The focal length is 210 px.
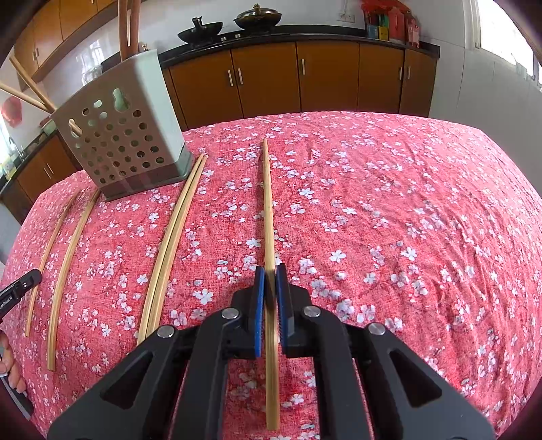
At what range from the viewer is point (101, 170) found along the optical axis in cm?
17.9

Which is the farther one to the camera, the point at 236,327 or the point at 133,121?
the point at 133,121

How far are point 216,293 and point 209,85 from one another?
128.3 centimetres

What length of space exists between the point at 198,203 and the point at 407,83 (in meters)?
1.705

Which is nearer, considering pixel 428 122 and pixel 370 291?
pixel 370 291

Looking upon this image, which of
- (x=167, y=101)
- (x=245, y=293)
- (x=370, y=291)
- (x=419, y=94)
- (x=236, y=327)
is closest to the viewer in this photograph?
(x=236, y=327)

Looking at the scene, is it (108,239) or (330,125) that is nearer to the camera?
(108,239)

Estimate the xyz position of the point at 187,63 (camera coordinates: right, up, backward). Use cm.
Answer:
(-48.3, 90.6, -89.0)

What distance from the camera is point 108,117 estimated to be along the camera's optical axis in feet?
0.443

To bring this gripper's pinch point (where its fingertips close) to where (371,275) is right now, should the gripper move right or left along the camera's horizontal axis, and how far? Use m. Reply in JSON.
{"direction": "right", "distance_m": 0.065}

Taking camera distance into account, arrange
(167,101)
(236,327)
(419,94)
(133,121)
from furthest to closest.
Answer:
(419,94)
(167,101)
(133,121)
(236,327)

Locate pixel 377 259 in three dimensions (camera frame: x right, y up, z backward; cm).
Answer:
(7.3, -2.7, -12.8)

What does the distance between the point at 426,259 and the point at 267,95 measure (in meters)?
1.301

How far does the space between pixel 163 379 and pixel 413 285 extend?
14.4cm

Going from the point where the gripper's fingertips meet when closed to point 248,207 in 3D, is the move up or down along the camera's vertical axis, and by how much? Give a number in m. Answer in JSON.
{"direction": "up", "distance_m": 0.047}

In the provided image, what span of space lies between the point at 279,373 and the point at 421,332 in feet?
0.291

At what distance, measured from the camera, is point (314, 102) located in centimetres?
120.0

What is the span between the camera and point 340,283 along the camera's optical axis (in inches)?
4.75

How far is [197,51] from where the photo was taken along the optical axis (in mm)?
849

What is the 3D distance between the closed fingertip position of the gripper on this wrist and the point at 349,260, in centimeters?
5.2

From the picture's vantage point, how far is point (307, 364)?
0.304 ft

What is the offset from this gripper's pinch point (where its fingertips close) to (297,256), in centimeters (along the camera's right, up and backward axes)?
(1.7, 1.2, -0.9)

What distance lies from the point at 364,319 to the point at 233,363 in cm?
7.9

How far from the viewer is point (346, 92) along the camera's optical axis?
1145 millimetres

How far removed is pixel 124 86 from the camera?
11.8 cm

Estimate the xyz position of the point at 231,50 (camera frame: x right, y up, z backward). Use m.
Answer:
(-0.220, 0.962, -0.880)

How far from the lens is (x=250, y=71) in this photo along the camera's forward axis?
0.999m
